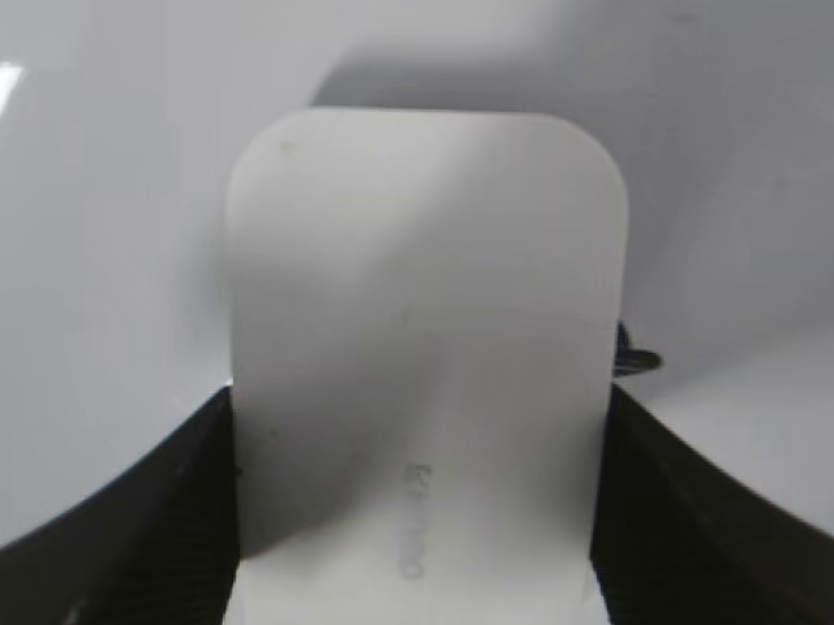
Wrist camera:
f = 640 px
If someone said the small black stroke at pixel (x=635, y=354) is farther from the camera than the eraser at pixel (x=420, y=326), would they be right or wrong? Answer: right
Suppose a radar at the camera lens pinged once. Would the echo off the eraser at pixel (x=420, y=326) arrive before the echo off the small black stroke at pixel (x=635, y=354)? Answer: yes
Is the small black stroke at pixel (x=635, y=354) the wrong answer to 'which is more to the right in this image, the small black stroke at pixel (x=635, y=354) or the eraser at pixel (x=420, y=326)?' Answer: no
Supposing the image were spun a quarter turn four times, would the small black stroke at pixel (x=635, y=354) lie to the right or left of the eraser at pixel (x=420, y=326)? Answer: right
